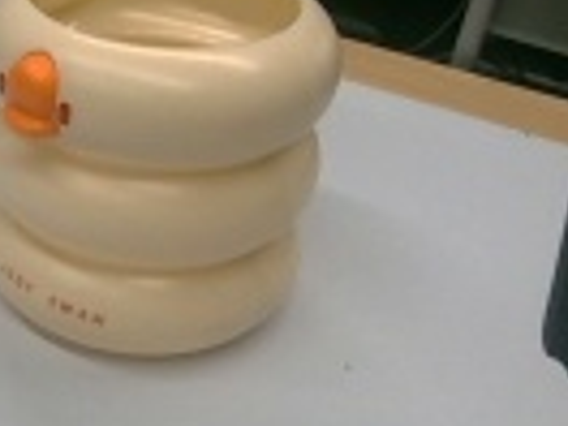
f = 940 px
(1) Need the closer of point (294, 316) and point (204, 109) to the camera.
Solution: Point (204, 109).
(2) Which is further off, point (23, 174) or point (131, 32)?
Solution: Point (131, 32).
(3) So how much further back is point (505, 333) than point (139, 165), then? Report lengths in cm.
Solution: 8.8 cm.
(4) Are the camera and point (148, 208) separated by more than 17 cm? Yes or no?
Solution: Yes.
